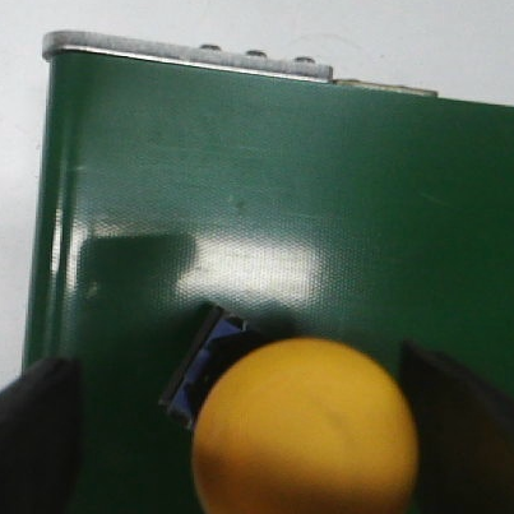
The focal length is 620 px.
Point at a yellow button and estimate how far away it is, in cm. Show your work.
Position in the image: (304, 452)
Opposite edges: (191, 455), (417, 455)
Span in pixels = 417 - 191 = 226 px
Actual span ≈ 4.2 cm
Depth = focal length · actual span / span in pixels = 620 · 4.2 / 226 = 11.5 cm
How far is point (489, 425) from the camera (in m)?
0.092
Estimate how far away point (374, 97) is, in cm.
18.4
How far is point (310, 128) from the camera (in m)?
0.181
